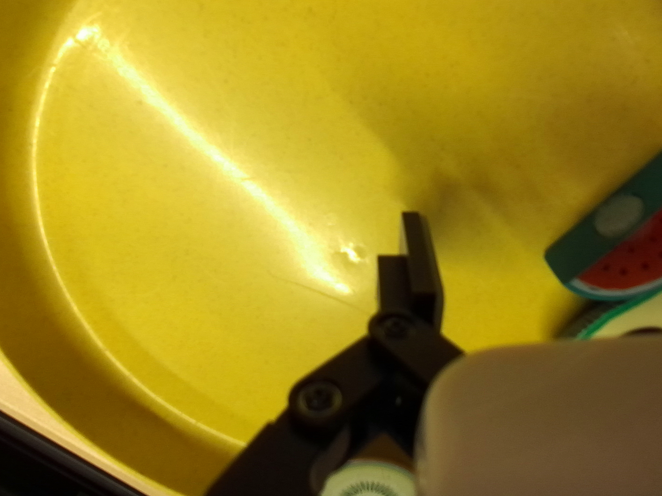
- Is the watermelon slice near 652,230 farther from the camera than the spot at pixel 540,370?
- yep
- Tell me: the spot at pixel 360,302 or the spot at pixel 177,103, which is nearer the camera?
- the spot at pixel 177,103
- Depth estimate for the spot at pixel 314,169, please.
- 15.8 cm
- Answer this for the image: the spot at pixel 139,26 closer to the camera than the spot at pixel 98,286?
- yep
- Give the depth of the spot at pixel 297,446 relative to the camera.
- 8.8 cm
- Estimate the distance that separates the spot at pixel 297,446 and the watermelon slice near 652,230.
- 11.8 cm
